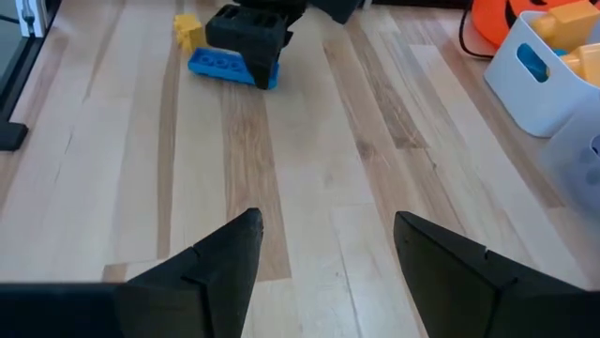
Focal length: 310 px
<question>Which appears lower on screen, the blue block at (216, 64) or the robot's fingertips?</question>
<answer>the robot's fingertips</answer>
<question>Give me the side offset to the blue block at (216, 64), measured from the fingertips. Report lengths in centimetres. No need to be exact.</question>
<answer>10 centimetres to the left</answer>
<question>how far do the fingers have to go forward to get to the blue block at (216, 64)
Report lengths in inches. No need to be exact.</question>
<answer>about 10 inches</answer>
